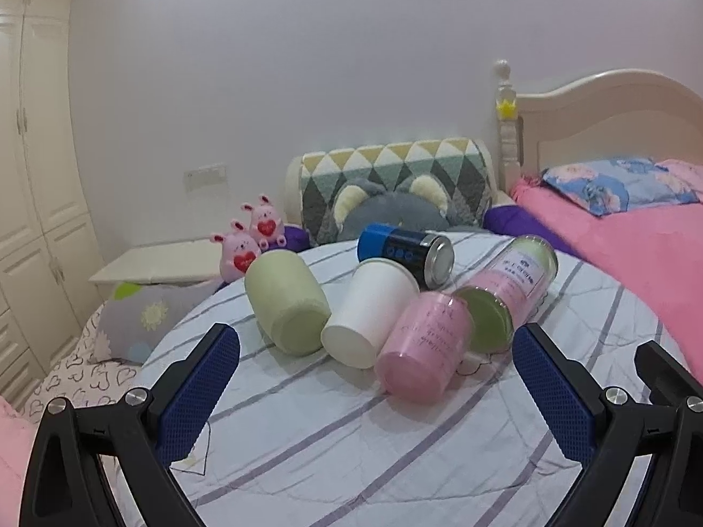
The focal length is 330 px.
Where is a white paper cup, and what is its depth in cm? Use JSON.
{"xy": [365, 312], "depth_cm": 26.6}
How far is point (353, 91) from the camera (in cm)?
118.7
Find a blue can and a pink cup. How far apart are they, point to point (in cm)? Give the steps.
Blue can: pixel (408, 250), depth ≈ 37.6 cm
Pink cup: pixel (427, 352), depth ≈ 21.2 cm
Offset in the image plane ≈ 6.0 cm
Depth offset = 37.6 − 21.2 = 16.4 cm
Straight-line distance = √(offset in the image plane² + depth offset²) = √(6.0² + 16.4²) = 17.5 cm
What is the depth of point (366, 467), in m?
0.172
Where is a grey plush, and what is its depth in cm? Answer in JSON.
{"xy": [397, 205], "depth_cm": 98.9}
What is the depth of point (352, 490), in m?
0.155
